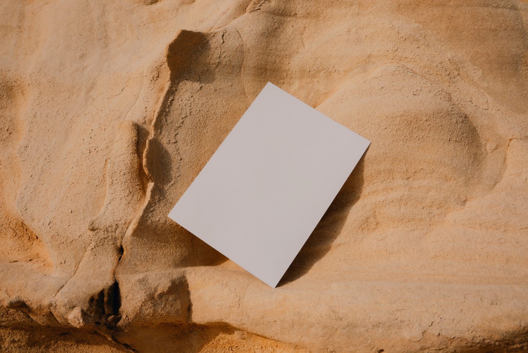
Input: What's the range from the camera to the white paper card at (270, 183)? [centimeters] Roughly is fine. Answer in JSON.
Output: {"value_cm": 70}
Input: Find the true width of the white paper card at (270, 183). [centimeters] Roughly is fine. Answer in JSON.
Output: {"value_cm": 15}
